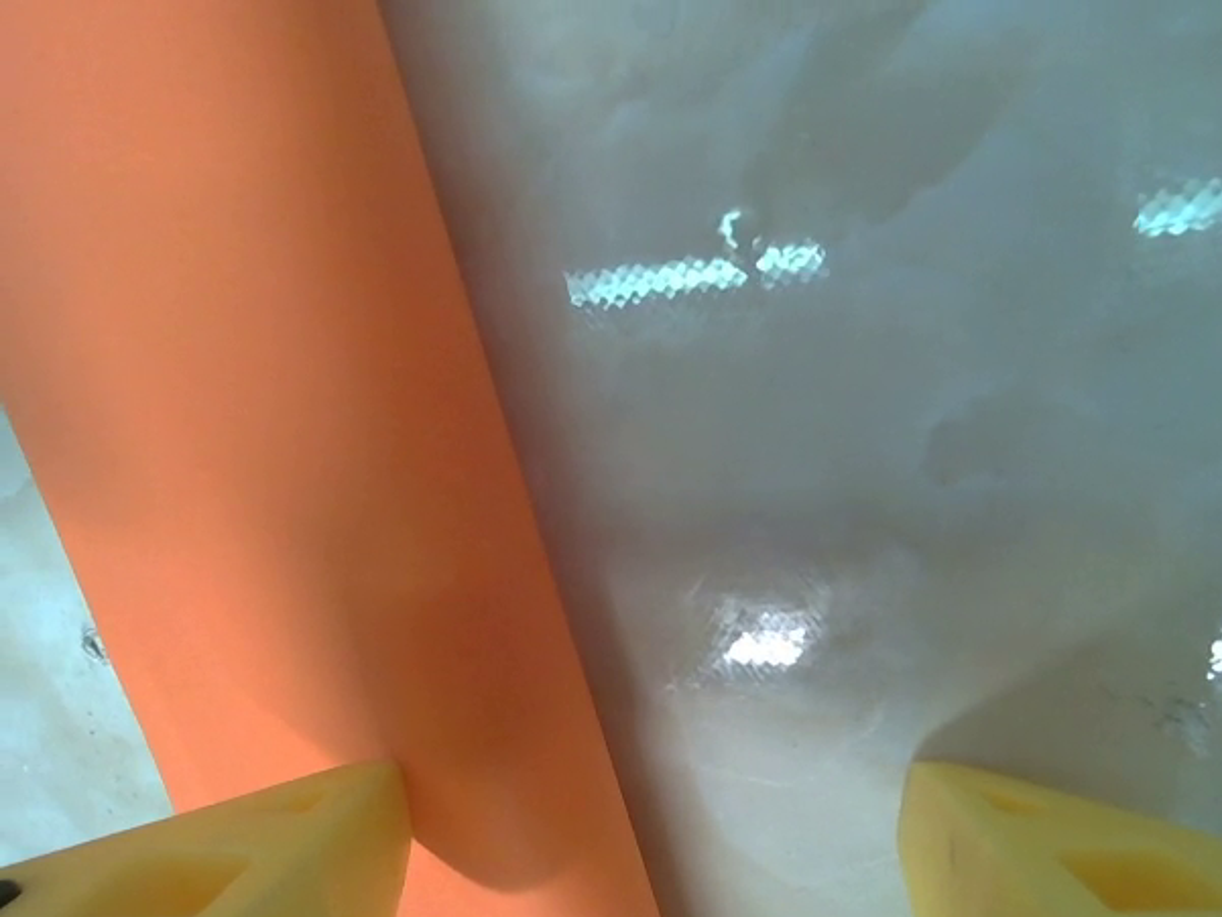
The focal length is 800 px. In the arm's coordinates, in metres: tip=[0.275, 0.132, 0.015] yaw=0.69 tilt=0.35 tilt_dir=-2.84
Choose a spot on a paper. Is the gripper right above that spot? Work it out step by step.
Paper: at (265, 407)
Where the gripper would land: (672, 765)
Gap right in the image ≈ -0.041 m
Gap up in the image ≈ 0.045 m
Image right, in the arm's axes = (cos(yaw), sin(yaw)) = (cos(0.69), sin(0.69)) = (0.771, 0.637)
Image up, in the arm's axes = (-sin(yaw), cos(yaw)) = (-0.637, 0.771)
Move = gap right × image right + gap up × image up = -0.041 × (0.771, 0.637) + 0.045 × (-0.637, 0.771) = (-0.060, 0.009) m
New position = tip + move = (0.275, 0.132) + (-0.060, 0.009) = (0.215, 0.141) m
Distance to move = √((-0.060)² + 0.009²) = 0.061 m
Lined up (within 0.02 m)? 0.061 ≥ 0.02, so no
